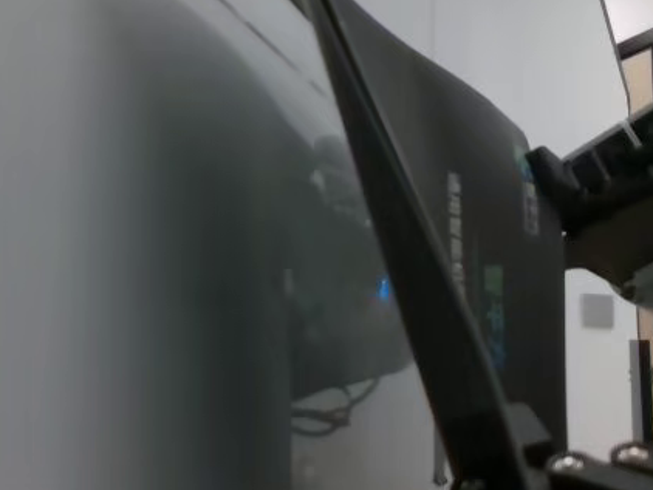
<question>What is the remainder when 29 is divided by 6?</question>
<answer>The remainder is 5.</answer>
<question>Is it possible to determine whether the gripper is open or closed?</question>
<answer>The state of the gripper cannot be determined with confidence from this view.</answer>
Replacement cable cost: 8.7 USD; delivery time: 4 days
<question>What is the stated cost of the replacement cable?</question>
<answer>8.7 USD</answer>
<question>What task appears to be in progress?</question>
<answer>Unclear; no specific task is evident.</answer>
<question>Find the distance between the spot at pixel x=110, y=425 and the spot at pixel x=3, y=262. In inches, please.</question>
<answer>around 1.9 inches</answer>
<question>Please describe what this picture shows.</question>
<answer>The picture shows a close, partly blurred view of a smooth grey surface on the left, a dark diagonal bar and a large dark panel with faint markings in the middle, black mechanical-looking parts on the right, and a pale wall behind.</answer>
